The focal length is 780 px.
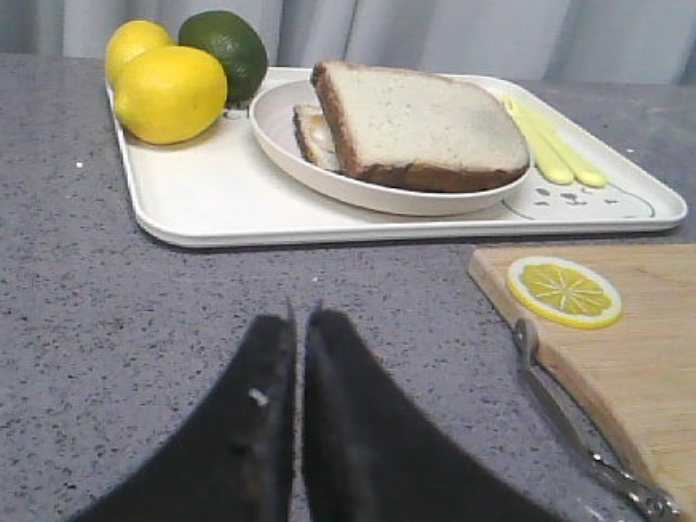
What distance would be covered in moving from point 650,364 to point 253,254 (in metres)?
0.201

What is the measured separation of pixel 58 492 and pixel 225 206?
0.705 ft

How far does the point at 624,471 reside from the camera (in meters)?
0.333

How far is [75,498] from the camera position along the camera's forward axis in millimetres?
277

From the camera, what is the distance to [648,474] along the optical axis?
0.321 meters

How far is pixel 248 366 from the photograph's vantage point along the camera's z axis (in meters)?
0.104

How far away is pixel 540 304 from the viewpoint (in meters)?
0.398

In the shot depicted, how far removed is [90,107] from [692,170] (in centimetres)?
46.5

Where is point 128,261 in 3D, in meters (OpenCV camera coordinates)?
(-0.113, 0.000, 0.399)

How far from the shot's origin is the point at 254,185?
486 mm

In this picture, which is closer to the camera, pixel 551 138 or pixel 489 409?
pixel 489 409

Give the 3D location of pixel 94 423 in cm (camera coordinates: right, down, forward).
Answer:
(-9.8, 6.2, 30.5)

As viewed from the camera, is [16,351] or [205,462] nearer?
[205,462]

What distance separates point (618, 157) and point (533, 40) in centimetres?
22.9

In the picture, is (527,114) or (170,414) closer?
(170,414)

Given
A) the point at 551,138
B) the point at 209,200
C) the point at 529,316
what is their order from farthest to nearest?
the point at 551,138 → the point at 209,200 → the point at 529,316

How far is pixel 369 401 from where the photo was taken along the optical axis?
0.092 meters

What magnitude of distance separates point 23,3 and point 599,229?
0.471m

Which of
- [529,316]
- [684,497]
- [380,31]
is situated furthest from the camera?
[380,31]

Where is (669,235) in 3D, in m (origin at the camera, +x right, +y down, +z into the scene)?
(0.210, -0.018, 0.532)

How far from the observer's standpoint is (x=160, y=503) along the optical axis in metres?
0.070

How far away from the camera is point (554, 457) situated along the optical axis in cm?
33.4

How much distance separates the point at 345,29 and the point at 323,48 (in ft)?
0.088
